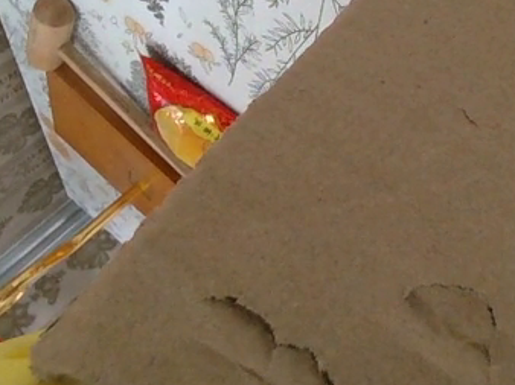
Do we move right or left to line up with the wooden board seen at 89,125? left
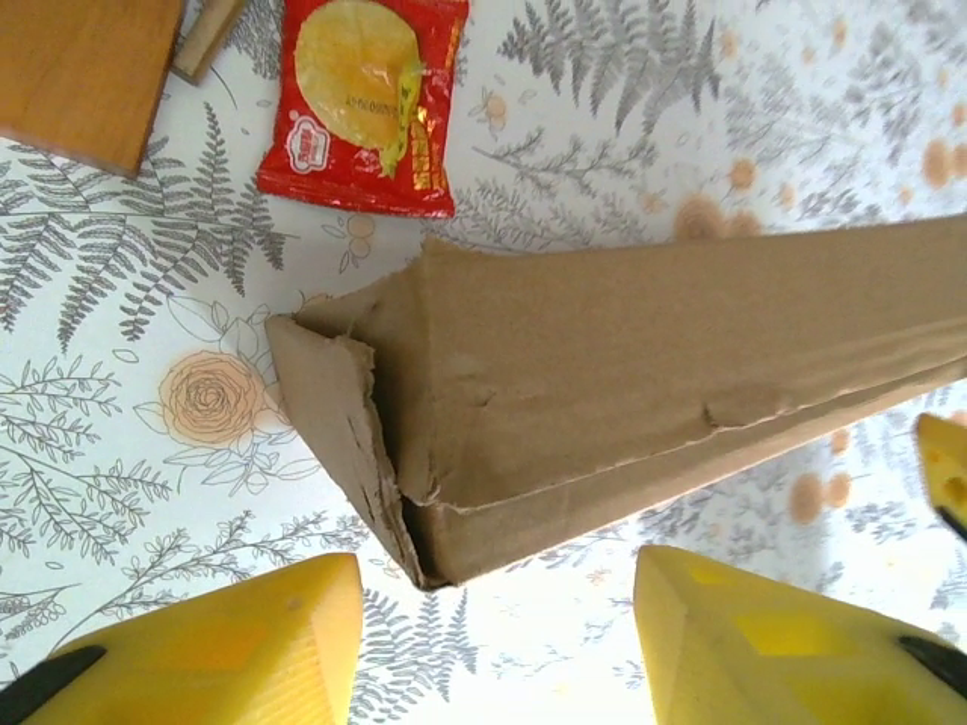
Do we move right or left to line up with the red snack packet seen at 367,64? left
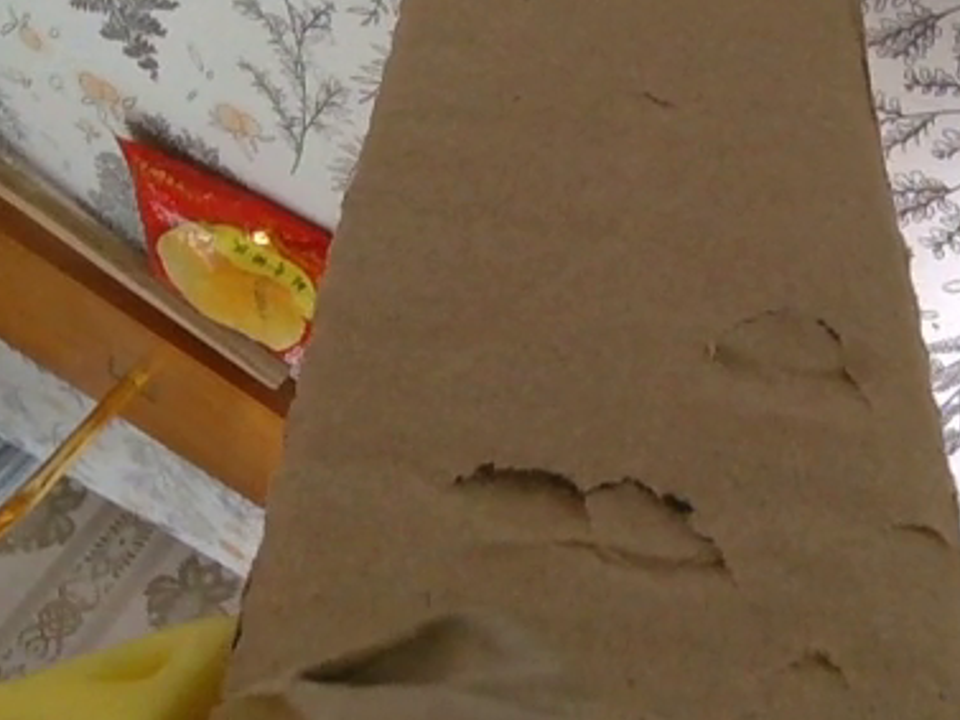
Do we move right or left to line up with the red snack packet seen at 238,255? left
